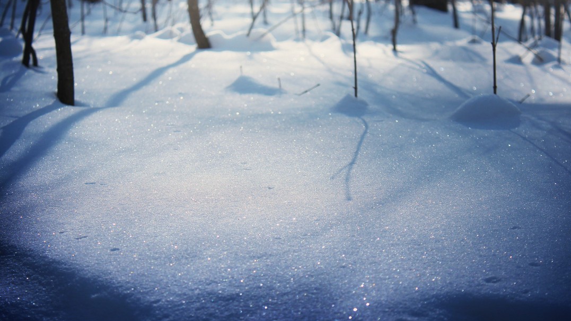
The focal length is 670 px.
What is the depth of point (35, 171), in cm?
386.8
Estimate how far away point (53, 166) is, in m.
3.92
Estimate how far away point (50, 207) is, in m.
3.53
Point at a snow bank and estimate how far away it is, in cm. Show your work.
Position in the image: (487, 112)
Opposite edges: (454, 112), (520, 114)
Size in the image = sqrt((520 - 454)^2 + (114 - 112)^2) = 66 px
Real size ≈ 47.0 cm
Depth = focal length * real size / size in the image = 670 * 47.0 / 66 = 477.1 cm
